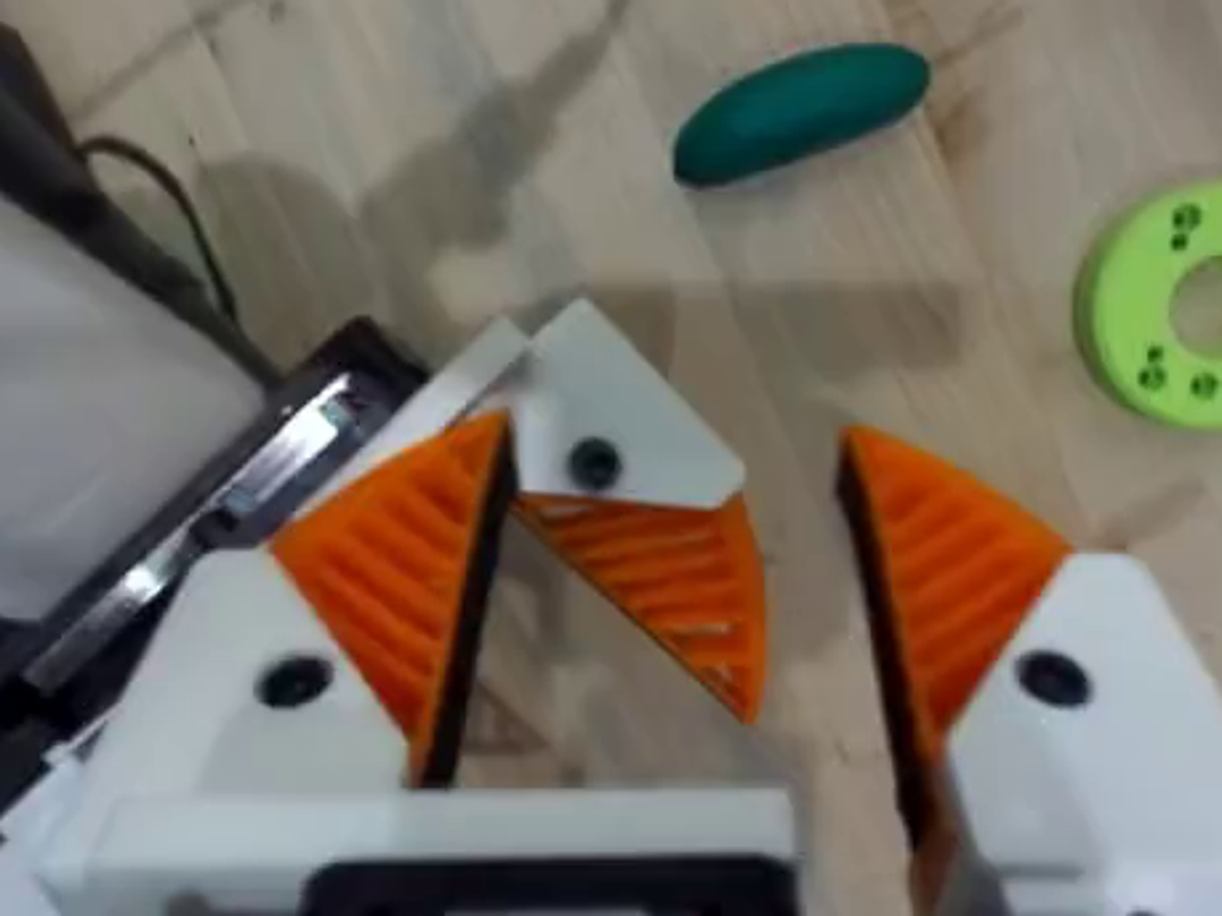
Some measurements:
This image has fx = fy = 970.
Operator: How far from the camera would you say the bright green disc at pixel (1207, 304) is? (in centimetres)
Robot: 35.6 centimetres
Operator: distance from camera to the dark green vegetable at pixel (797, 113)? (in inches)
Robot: 12.7 inches
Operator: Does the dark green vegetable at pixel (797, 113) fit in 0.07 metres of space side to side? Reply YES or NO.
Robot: YES
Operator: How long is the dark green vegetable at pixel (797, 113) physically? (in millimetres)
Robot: 91 millimetres
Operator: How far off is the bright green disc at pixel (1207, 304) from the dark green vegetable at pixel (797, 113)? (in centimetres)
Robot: 17.0 centimetres
